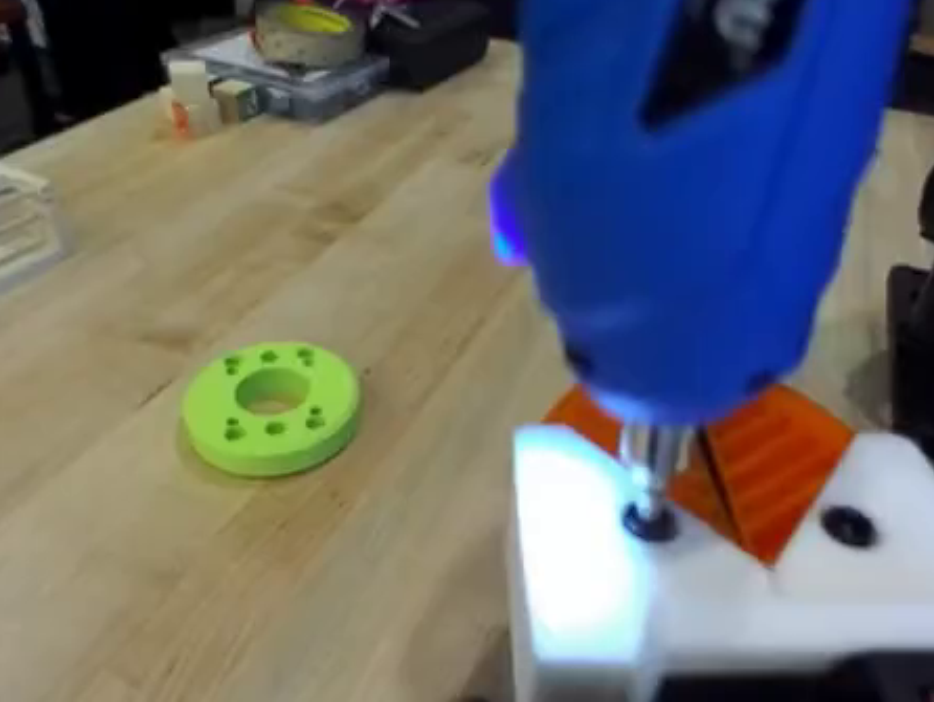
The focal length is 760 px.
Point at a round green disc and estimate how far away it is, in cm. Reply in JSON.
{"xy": [273, 397], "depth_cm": 41.0}
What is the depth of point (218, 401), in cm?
38.4
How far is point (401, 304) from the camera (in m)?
0.496
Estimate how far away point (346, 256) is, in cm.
54.0
